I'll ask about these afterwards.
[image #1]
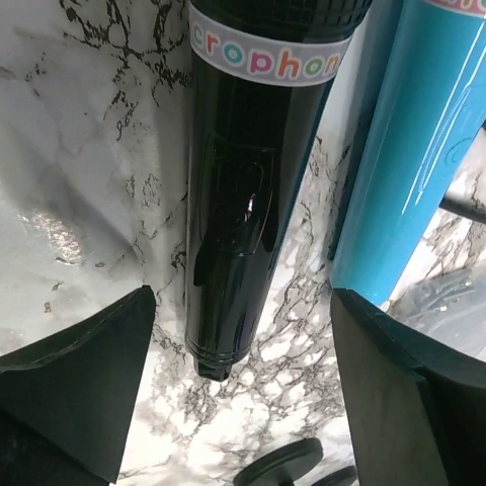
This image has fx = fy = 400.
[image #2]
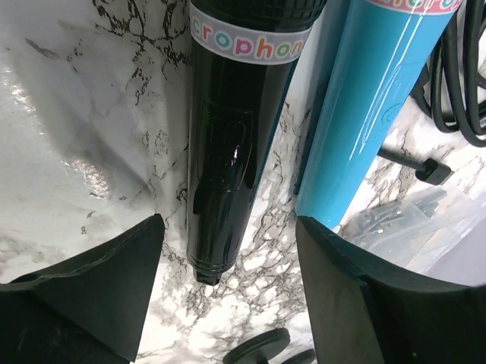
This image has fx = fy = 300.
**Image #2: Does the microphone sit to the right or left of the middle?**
Right.

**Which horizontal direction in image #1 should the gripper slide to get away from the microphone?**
Left.

